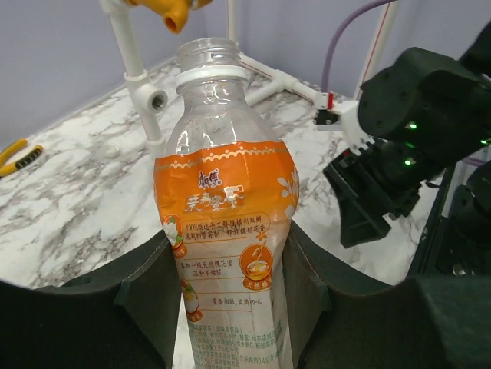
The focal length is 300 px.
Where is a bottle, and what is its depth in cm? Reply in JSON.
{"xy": [225, 178], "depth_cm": 10.4}
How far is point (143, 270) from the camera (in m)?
0.086
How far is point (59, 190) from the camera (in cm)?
51.7
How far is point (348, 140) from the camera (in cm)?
34.7
